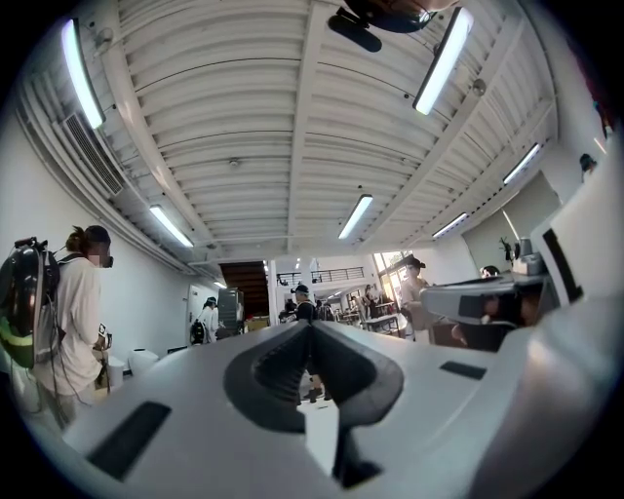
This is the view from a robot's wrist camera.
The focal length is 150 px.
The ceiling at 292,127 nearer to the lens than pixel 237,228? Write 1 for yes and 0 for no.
1
